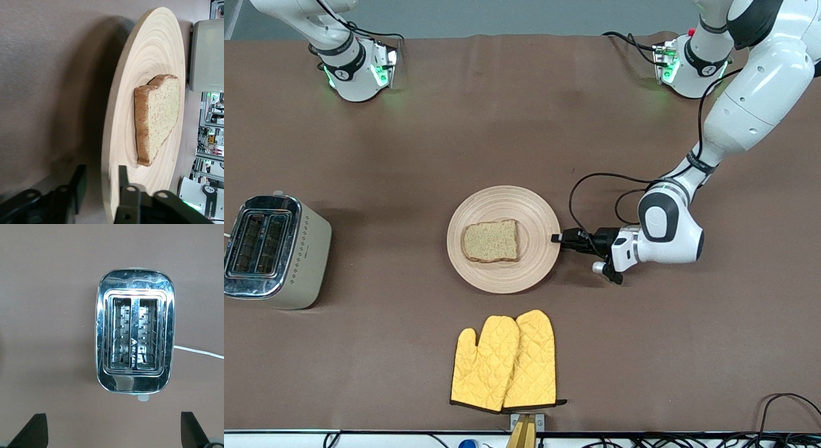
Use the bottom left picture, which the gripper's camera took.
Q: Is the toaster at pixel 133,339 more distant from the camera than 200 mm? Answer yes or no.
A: yes
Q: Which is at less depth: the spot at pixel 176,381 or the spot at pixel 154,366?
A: The spot at pixel 154,366, I think.
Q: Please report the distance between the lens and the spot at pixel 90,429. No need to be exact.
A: Close to 665 mm.
